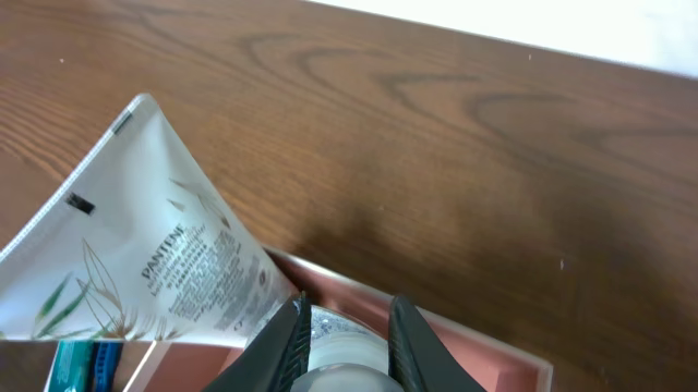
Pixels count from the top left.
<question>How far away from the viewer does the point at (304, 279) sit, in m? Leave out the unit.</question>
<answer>0.226</answer>
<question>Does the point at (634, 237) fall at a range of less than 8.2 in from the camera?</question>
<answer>No</answer>
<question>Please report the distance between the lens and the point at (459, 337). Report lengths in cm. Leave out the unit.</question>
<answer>18.4</answer>
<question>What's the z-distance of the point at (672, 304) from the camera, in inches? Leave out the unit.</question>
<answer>9.7</answer>
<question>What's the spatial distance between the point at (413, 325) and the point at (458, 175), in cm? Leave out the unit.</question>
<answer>25.9</answer>
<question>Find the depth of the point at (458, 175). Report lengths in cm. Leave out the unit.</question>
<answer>31.6</answer>
